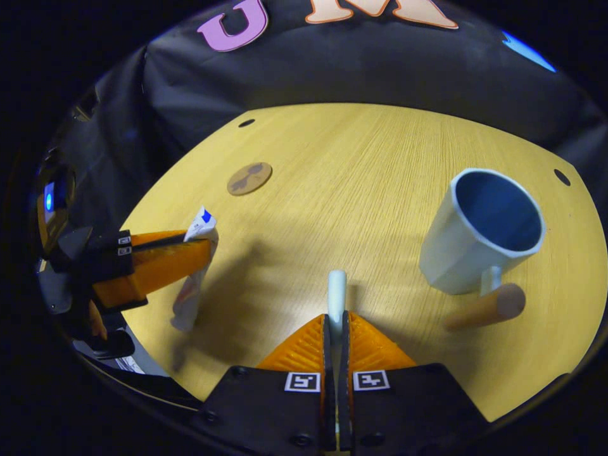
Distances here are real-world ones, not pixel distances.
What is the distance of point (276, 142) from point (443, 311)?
1.433 ft

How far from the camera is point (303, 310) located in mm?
183

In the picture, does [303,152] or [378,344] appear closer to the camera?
[378,344]

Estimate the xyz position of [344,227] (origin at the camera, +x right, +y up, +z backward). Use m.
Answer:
(0.045, 0.000, -0.227)

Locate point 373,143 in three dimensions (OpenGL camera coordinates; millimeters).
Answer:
(117, 172, -316)

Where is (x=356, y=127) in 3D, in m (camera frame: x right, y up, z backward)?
(0.100, 0.239, -0.366)

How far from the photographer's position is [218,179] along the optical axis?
14.63 inches

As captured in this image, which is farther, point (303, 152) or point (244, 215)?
point (303, 152)

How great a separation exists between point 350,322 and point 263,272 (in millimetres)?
129

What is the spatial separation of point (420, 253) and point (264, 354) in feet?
0.65

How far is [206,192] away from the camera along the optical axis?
0.36 metres

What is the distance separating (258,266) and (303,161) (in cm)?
21.2

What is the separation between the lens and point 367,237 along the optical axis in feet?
0.69

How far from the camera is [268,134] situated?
1.447 feet

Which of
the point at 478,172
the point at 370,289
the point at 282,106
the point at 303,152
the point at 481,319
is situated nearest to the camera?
the point at 481,319

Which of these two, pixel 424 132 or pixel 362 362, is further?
pixel 424 132

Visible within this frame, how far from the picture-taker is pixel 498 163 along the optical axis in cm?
21.4

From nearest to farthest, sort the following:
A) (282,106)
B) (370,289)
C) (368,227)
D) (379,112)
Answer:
(370,289) < (368,227) < (379,112) < (282,106)

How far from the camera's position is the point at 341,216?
0.24 meters

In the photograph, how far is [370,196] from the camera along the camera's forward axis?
245mm

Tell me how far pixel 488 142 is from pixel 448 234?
1.246 feet

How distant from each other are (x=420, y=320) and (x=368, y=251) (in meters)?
0.10

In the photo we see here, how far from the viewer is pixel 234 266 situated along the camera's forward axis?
23.6cm
